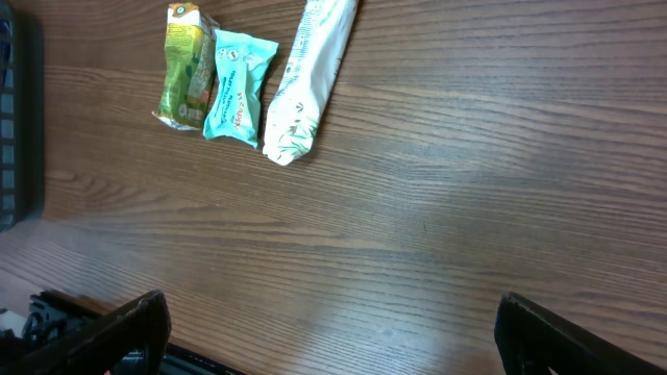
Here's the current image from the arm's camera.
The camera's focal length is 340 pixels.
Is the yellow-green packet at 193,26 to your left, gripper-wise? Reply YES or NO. YES
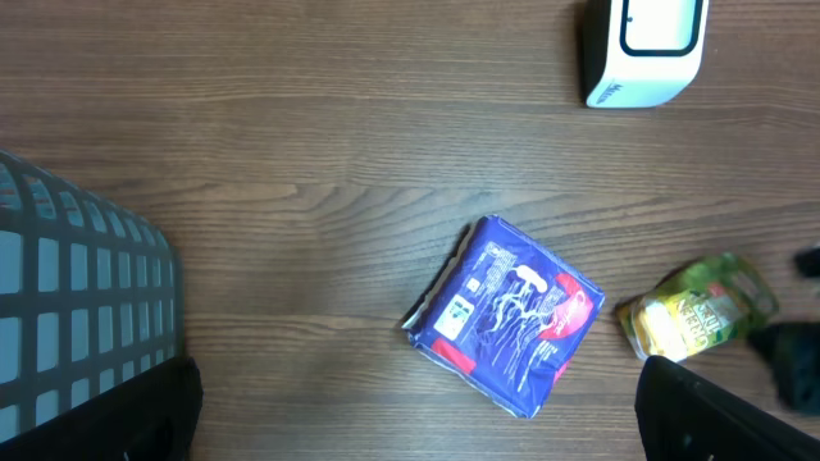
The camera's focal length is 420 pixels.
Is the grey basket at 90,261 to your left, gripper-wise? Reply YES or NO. YES
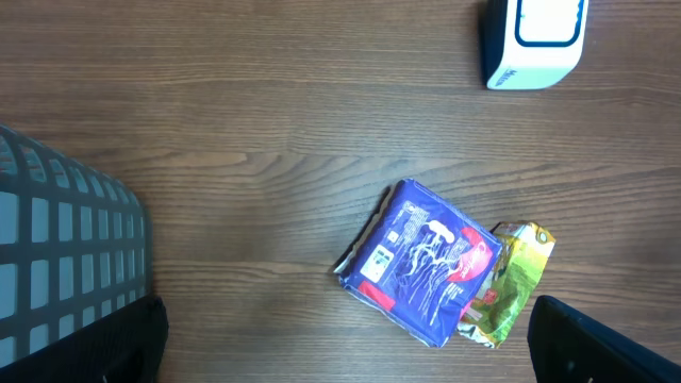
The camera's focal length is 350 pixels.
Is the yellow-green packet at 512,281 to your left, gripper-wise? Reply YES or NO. NO
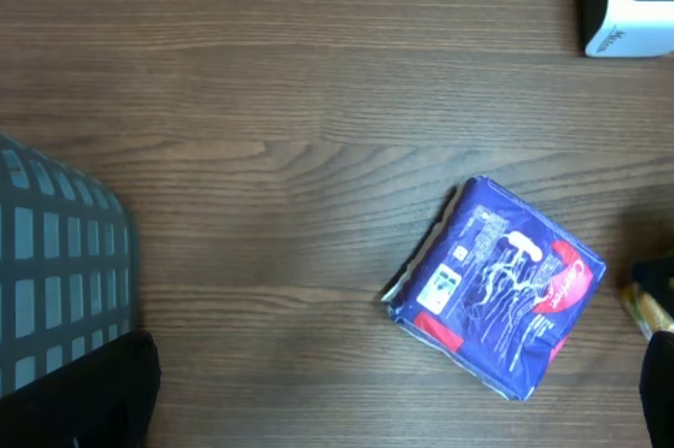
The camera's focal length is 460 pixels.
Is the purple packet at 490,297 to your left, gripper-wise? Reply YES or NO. NO
